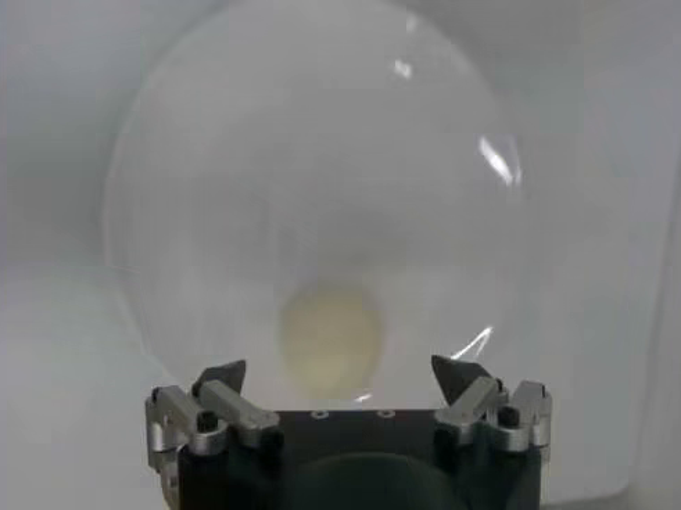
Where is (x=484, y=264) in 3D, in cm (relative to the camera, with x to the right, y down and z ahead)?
(12.0, 0.8, 38.7)

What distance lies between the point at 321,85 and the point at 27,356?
0.271m

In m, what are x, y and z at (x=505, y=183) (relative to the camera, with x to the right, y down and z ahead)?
(0.134, -0.058, 0.379)

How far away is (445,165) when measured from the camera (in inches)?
14.49

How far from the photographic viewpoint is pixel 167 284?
0.301 m

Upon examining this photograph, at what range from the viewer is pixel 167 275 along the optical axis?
0.300 metres

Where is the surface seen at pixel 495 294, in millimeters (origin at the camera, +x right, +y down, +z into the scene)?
(131, 34, 393)

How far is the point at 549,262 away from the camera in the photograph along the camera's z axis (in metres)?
0.421

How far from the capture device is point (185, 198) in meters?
0.302

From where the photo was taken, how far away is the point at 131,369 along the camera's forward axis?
0.309 metres

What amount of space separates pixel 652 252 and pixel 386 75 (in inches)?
12.96

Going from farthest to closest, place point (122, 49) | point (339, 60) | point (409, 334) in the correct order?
point (409, 334), point (339, 60), point (122, 49)

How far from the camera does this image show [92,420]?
303mm

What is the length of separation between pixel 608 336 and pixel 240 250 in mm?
367

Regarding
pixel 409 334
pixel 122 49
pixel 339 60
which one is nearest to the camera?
pixel 122 49

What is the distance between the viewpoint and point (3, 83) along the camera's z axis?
271 mm

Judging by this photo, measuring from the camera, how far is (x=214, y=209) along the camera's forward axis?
31.2cm

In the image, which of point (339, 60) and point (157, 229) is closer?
point (157, 229)

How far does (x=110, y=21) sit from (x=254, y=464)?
0.944 feet

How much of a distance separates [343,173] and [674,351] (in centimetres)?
38.4

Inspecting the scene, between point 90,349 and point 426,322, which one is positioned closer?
point 90,349

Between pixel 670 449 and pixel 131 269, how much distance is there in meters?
0.523
